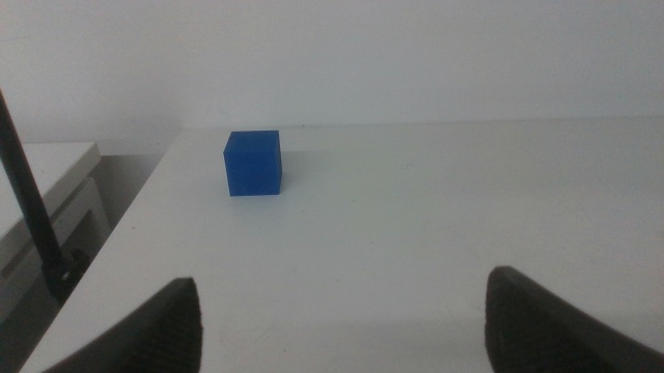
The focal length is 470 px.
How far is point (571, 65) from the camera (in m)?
0.610
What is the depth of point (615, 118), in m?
0.639
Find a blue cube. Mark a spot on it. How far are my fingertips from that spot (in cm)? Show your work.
Where the fingertips would meet: at (351, 301), depth ≈ 11.9 cm
Blue cube: at (252, 151), depth ≈ 46.6 cm
Forward = object depth − fingertip depth = 46.6 − 11.9 = 34.7 cm
Right of the fingertips ≈ -8.8 cm
Down from the fingertips ≈ -6.5 cm
Straight-line distance = √(forward² + right² + down²) = √(34.7² + (-8.8)² + (-6.5)²) = 36.4 cm
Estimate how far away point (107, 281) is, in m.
0.385
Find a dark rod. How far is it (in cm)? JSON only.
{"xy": [15, 161], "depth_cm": 41.9}
